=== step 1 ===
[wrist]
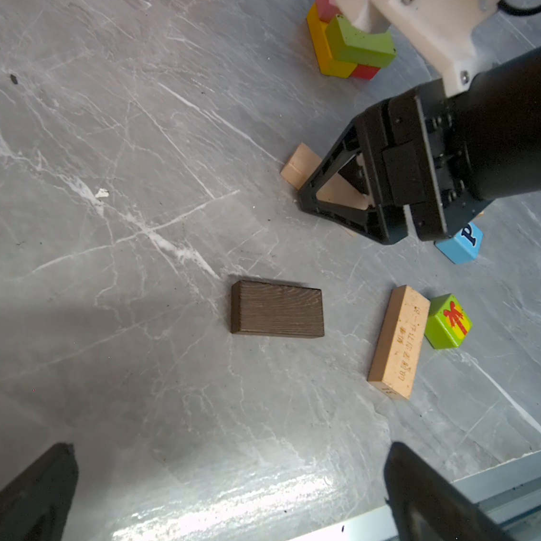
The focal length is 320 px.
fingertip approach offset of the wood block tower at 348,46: 26 cm
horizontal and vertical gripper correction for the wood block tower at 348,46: Right: 10 cm, up: 13 cm
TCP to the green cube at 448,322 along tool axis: 14 cm
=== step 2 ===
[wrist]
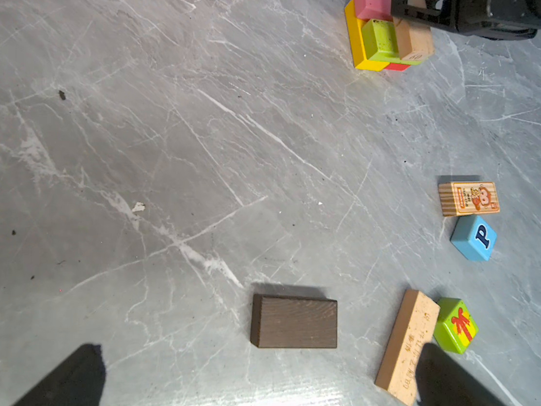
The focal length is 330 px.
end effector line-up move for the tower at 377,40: Right: 11 cm, up: 6 cm
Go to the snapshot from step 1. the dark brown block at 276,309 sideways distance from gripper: Right: 3 cm
